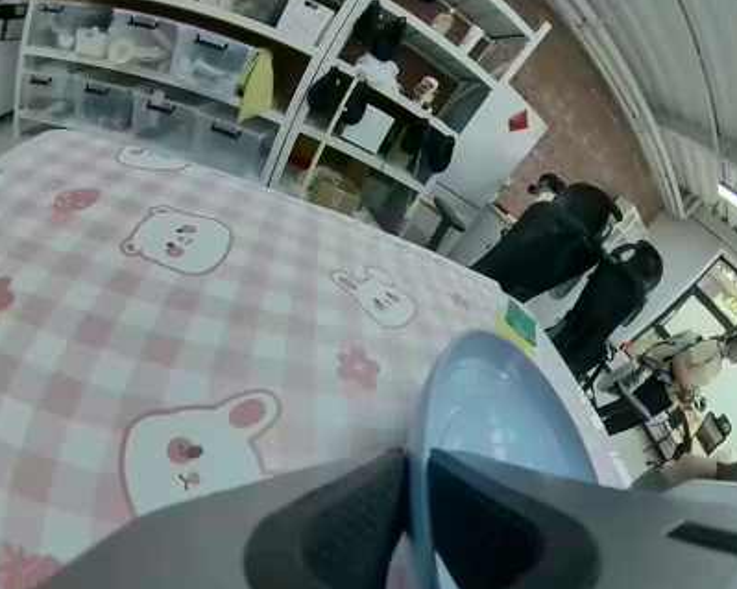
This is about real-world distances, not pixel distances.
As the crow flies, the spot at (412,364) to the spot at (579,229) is 89.4 centimeters.
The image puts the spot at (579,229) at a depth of 76.6 centimeters.
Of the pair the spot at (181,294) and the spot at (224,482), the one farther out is the spot at (181,294).
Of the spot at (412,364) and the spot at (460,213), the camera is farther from the spot at (460,213).
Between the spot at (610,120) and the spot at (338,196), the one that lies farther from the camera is the spot at (610,120).
